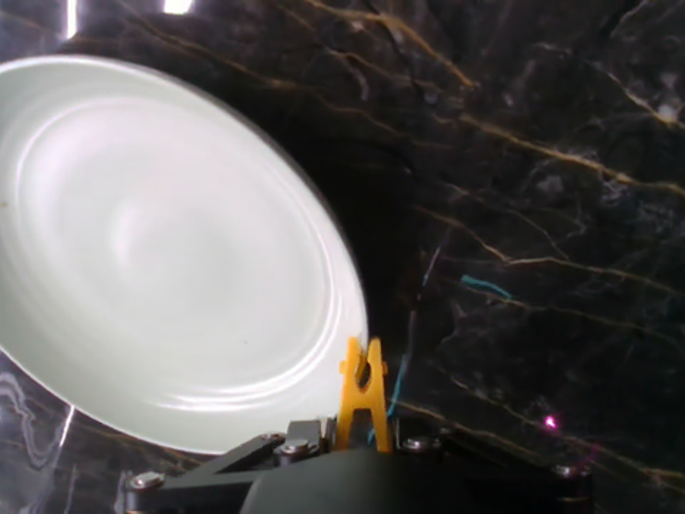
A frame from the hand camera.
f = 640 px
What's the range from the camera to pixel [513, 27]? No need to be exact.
Approximately 20 cm
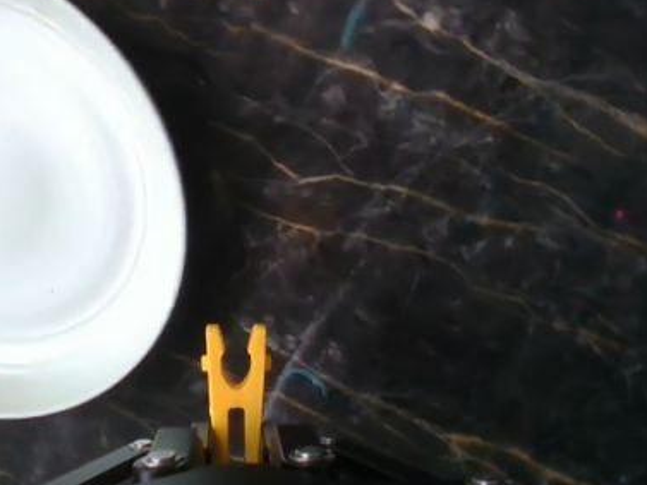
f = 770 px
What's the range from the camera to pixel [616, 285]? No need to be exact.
Approximately 31 cm
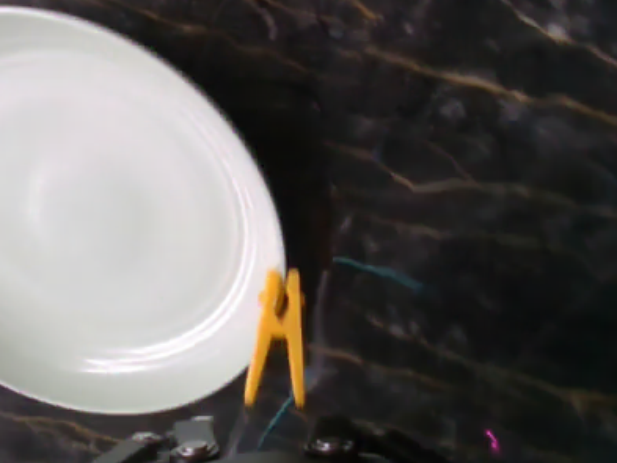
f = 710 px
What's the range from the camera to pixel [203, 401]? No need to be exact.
Approximately 42 cm
